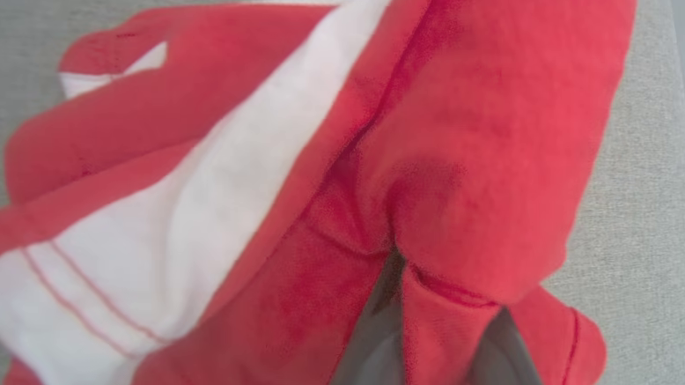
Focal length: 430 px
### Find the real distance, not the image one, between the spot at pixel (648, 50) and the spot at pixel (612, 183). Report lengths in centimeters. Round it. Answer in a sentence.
The actual distance between the spot at pixel (648, 50) and the spot at pixel (612, 183) is close to 9cm.

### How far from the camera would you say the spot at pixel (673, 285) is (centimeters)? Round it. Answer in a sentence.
From the viewpoint of this photo, the spot at pixel (673, 285) is 20cm away.

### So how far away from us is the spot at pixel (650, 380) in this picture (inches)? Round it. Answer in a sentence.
The spot at pixel (650, 380) has a depth from the camera of 8in.

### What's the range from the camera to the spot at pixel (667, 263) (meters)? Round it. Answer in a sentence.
Relative to the camera, the spot at pixel (667, 263) sits at a depth of 0.21m.

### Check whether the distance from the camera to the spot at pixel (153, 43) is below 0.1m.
No.

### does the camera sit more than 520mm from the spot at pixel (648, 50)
No.

